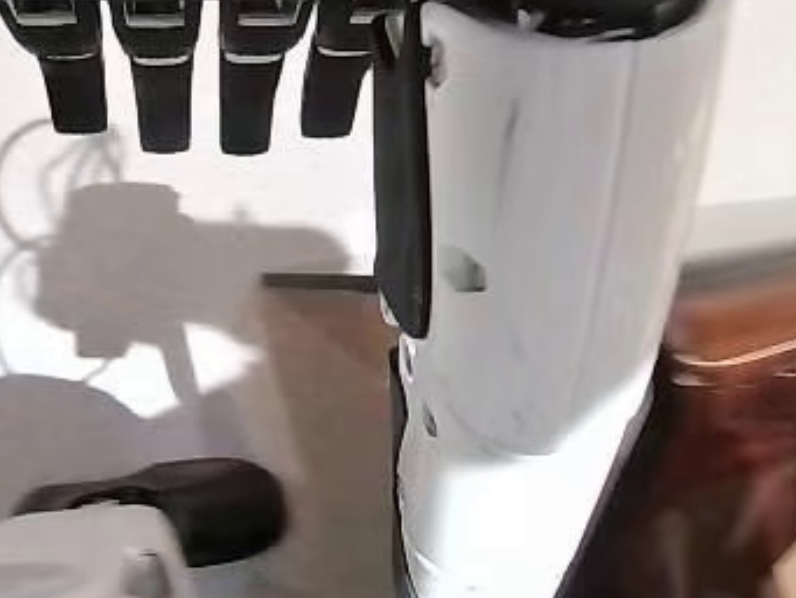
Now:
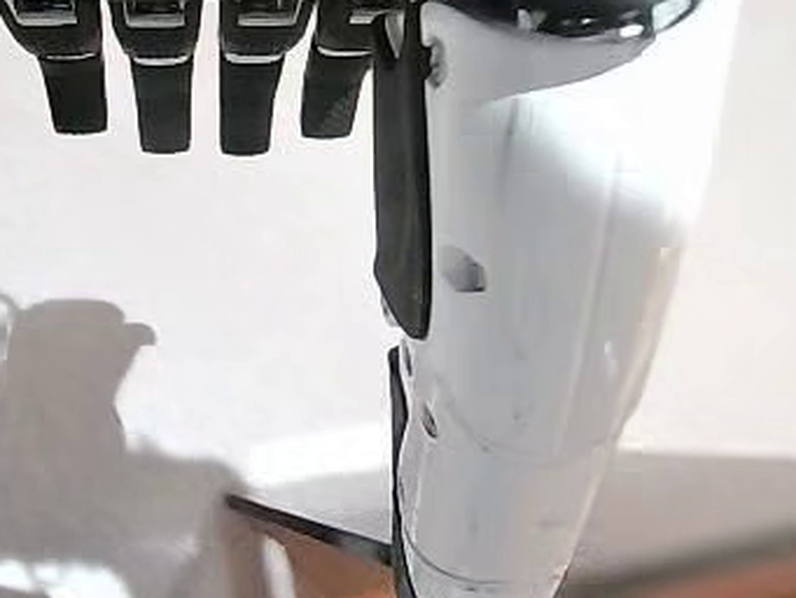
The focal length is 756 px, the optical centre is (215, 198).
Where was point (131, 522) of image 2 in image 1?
[169, 302]
